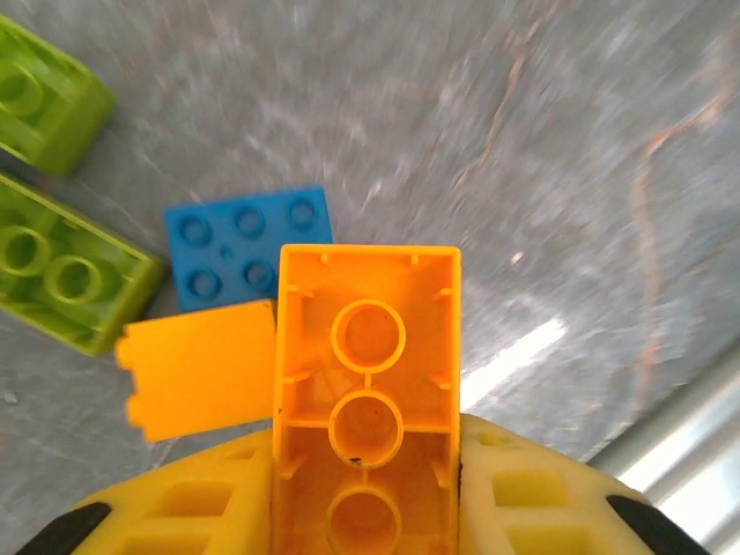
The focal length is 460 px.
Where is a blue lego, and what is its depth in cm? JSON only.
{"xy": [227, 242], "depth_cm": 13.4}
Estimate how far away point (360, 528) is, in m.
0.08
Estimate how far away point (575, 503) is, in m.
0.06
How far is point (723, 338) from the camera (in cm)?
17.1
